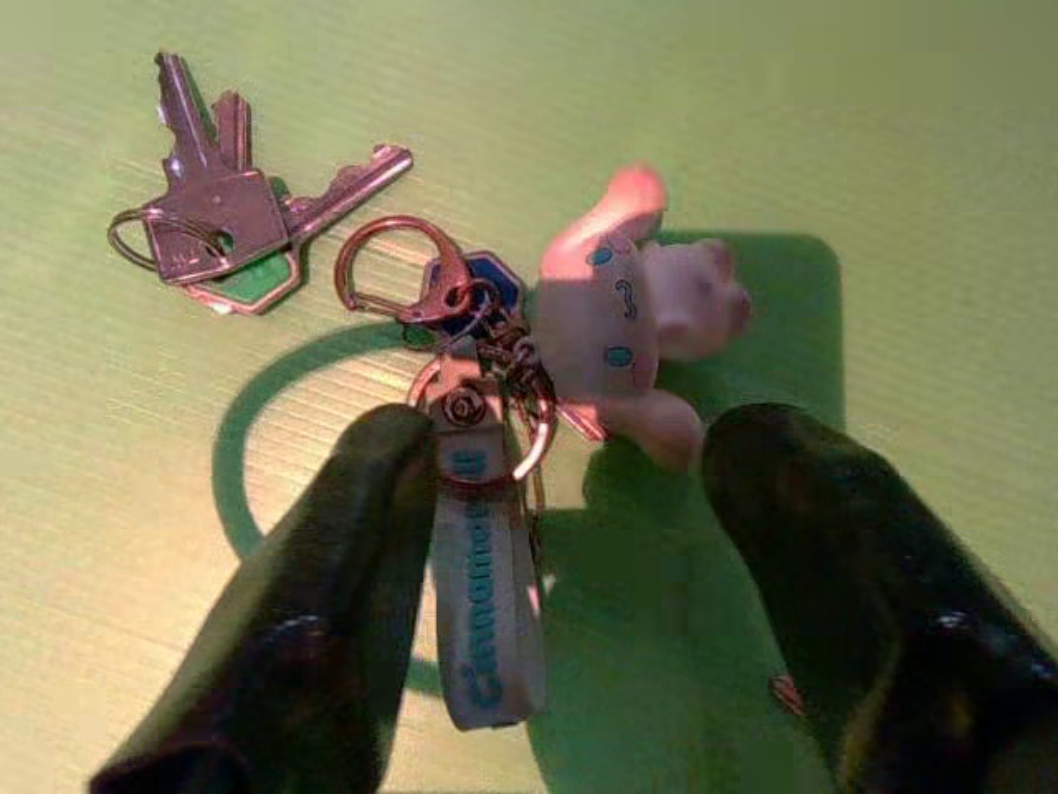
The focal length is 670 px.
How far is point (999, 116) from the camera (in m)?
0.14
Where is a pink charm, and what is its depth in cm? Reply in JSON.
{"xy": [622, 306], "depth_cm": 11.2}
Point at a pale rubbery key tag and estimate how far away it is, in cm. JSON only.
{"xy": [490, 632], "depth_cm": 10.4}
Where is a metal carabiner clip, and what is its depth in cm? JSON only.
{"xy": [450, 298], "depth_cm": 12.6}
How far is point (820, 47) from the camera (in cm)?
14.1
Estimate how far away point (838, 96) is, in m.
0.14
